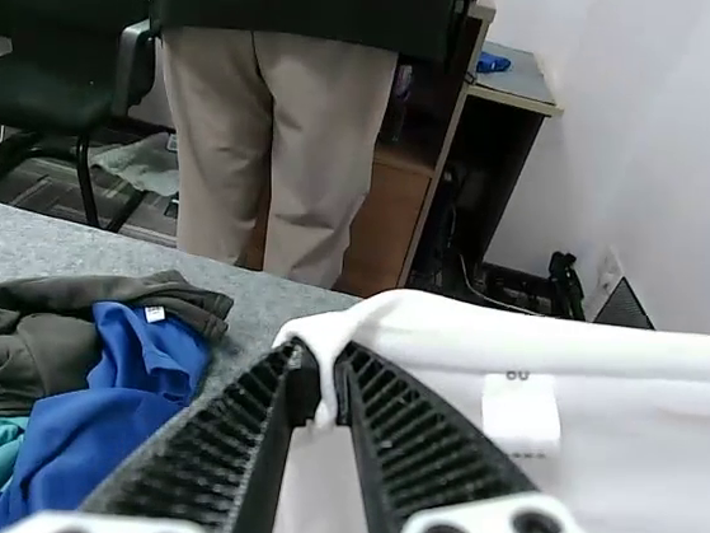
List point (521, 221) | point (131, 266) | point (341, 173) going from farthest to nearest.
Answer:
1. point (521, 221)
2. point (341, 173)
3. point (131, 266)

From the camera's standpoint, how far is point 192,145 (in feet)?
3.13

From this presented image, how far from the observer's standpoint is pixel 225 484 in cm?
8.6

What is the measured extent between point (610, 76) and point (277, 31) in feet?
2.81

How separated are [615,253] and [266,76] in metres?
0.87

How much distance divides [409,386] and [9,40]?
200.9 cm

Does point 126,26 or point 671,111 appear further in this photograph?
point 126,26

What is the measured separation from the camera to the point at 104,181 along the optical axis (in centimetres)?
194.0

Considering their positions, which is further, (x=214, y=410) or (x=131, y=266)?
(x=131, y=266)

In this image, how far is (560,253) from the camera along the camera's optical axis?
1504mm

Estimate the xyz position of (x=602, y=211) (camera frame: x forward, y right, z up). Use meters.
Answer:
(1.328, 0.565, 0.125)

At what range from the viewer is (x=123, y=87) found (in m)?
1.59

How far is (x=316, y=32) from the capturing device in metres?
0.74

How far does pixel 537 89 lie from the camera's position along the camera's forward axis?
4.325ft

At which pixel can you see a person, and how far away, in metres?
(286, 90), 0.828 metres

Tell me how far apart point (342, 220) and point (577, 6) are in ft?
3.04

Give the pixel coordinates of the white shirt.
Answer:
(589, 394)

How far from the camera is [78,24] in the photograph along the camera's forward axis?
160.5cm

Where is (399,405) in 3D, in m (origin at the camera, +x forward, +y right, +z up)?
(0.106, 0.008, -0.025)
